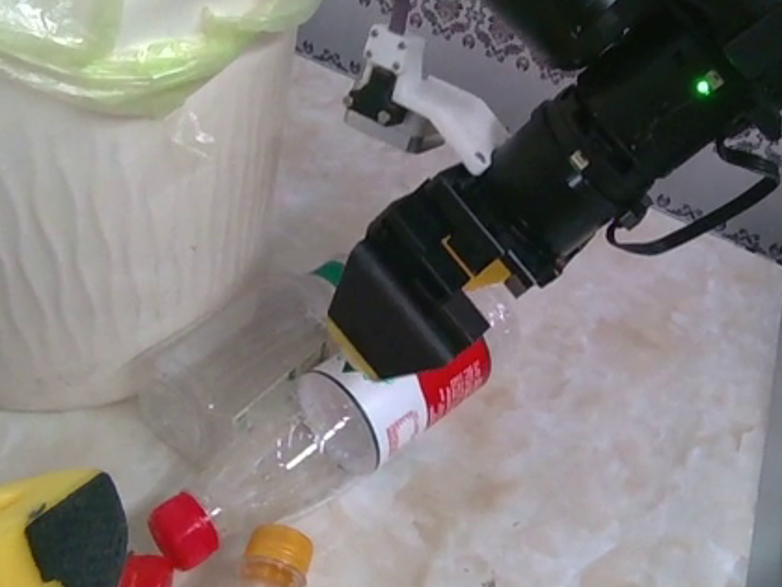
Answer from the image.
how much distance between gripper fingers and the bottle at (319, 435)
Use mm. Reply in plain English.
Approximately 308 millimetres.
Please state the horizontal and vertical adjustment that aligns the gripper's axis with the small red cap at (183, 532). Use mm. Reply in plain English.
Move 131 millimetres to the left and 180 millimetres down.
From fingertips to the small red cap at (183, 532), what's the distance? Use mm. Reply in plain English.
About 274 millimetres straight-line.
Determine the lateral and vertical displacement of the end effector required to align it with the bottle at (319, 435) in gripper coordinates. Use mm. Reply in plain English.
The alignment correction needed for the bottle at (319, 435) in gripper coordinates is 86 millimetres to the left and 186 millimetres down.
